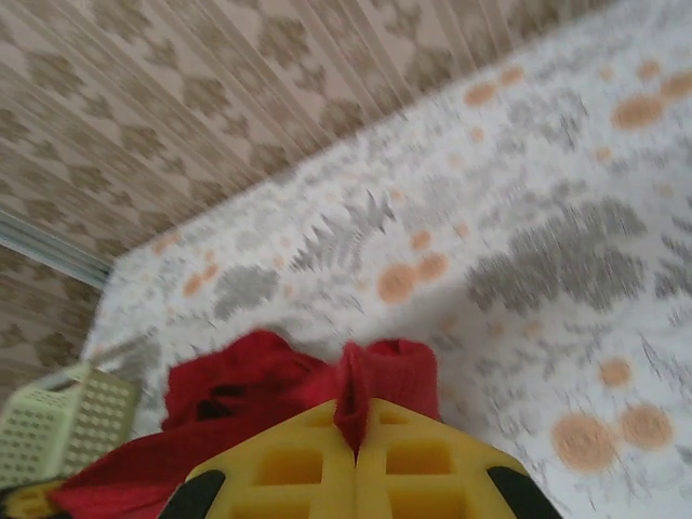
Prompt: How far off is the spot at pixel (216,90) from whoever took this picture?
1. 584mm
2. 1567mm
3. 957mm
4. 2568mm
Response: 1.

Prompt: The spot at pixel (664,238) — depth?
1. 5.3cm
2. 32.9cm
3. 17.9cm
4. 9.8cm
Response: 2.

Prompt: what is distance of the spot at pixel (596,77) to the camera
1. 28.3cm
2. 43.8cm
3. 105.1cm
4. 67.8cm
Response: 2.

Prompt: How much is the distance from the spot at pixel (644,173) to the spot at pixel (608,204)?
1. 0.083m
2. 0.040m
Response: 2.

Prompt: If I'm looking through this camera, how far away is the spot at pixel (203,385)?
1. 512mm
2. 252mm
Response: 1.

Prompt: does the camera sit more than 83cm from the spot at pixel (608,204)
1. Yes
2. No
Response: 2.

